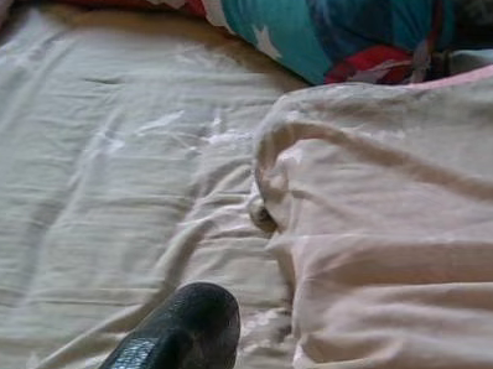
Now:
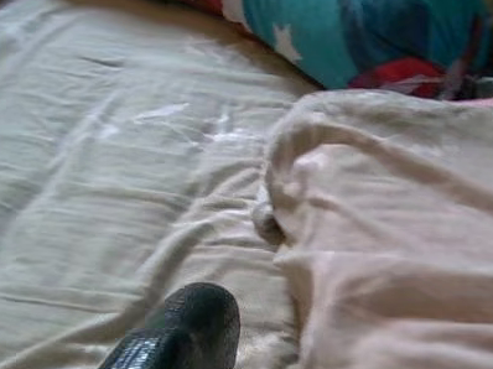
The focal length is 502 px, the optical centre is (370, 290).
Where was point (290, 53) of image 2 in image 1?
[271, 52]
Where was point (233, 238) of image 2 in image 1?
[232, 230]
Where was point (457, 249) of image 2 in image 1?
[415, 222]
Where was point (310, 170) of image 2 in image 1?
[289, 165]
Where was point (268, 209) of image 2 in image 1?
[260, 202]
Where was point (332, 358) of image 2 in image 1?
[309, 323]
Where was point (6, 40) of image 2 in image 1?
[18, 71]
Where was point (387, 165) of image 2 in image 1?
[354, 153]
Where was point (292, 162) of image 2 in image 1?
[276, 158]
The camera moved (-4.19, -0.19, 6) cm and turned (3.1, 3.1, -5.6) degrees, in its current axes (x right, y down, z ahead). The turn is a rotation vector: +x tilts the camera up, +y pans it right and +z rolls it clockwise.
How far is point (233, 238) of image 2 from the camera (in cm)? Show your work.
In image 1: (232, 230)
Lens distortion: small
With the camera's turn undone = (232, 230) rotated by (-3.1, -3.1, 5.6) degrees = (209, 242)
Parallax in x = 209 - 233 = -24 px
Pixels from centre = 209 - 370 = -161 px
Depth = (focal length · move right - pixels from centre · move ahead) / parallax = (502 · (-4.19) - (-161) · 6) / (-24) = (-2103.38 - (-966)) / (-24) = -1137.38 / (-24) = 47.4 cm
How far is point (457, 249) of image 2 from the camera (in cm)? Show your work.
In image 1: (415, 222)
Lens distortion: small
With the camera's turn undone = (415, 222) rotated by (-3.1, -3.1, 5.6) degrees = (393, 253)
Parallax in x = 393 - 457 = -64 px
Pixels from centre = 393 - 370 = 23 px
Depth = (focal length · move right - pixels from centre · move ahead) / parallax = (502 · (-4.19) - 23 · 6) / (-64) = (-2103.38 - 138) / (-64) = -2241.38 / (-64) = 35.0 cm
